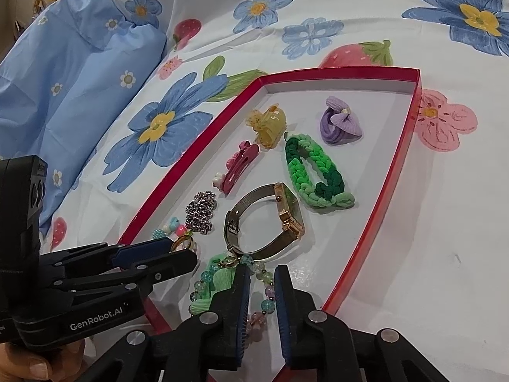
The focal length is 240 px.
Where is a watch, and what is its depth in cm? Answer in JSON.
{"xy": [288, 208], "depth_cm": 15.2}
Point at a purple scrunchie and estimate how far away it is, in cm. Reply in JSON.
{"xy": [340, 126], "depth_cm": 18.0}
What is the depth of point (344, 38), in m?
0.266
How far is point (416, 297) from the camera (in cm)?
10.4
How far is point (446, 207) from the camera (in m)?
0.119
